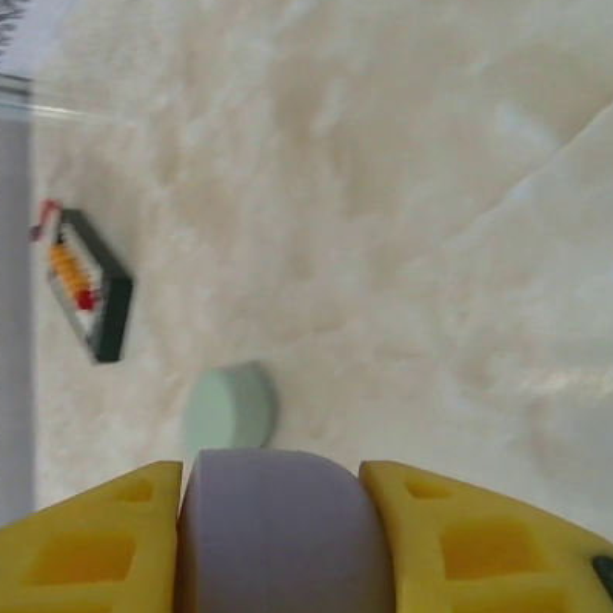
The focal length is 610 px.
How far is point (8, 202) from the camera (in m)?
0.71
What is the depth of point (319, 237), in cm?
25.4
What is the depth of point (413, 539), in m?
0.07
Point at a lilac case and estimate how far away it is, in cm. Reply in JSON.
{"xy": [284, 546], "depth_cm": 7.0}
